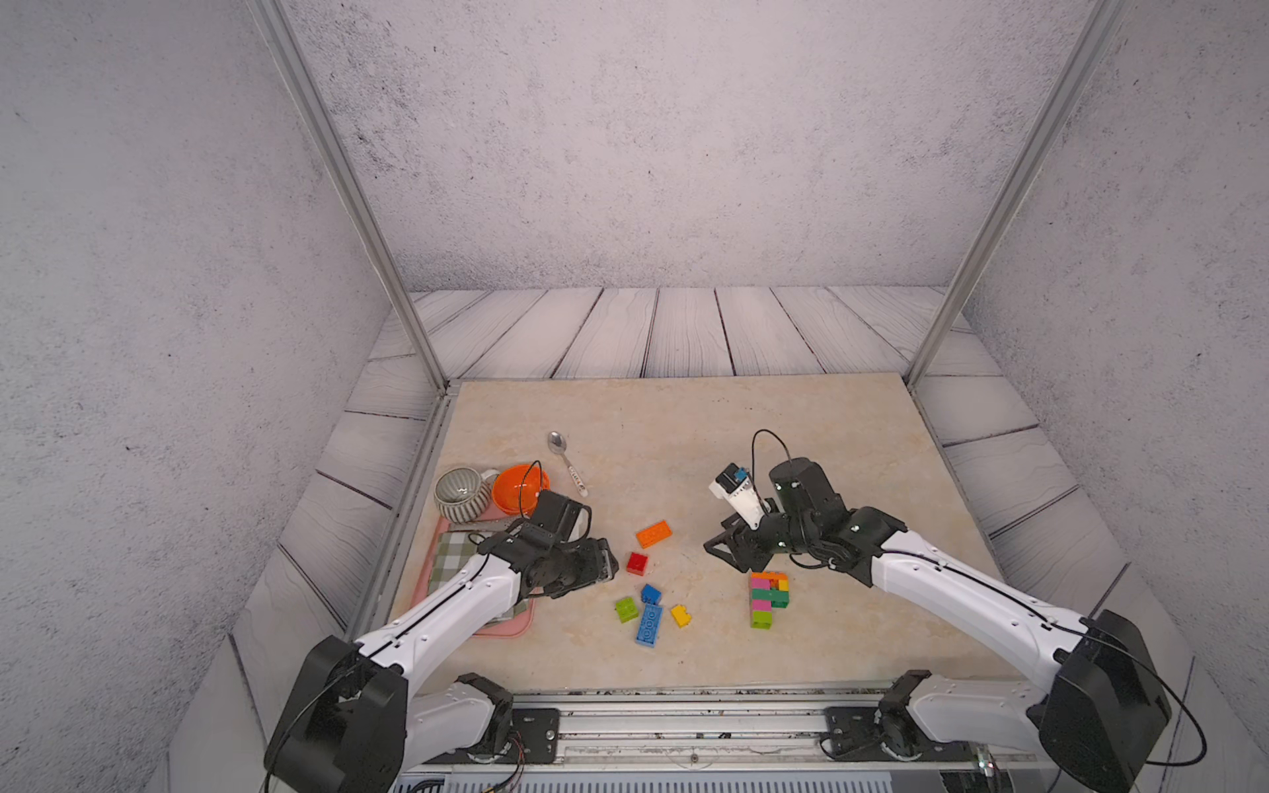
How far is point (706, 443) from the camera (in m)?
1.122
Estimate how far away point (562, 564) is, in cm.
71.5
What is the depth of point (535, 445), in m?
1.113
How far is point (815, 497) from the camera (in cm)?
62.0
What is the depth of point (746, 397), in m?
1.208
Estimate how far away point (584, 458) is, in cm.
109.2
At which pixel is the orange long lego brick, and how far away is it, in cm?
(660, 531), 96.8 cm
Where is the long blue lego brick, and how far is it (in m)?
(651, 618), 0.847 m
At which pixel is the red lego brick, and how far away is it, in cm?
(637, 563), 91.3 cm
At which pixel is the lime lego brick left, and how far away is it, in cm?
(627, 609), 85.9 cm
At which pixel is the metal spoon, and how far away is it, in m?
(556, 440), 1.095 m
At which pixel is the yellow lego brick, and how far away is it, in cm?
(682, 618), 85.6 cm
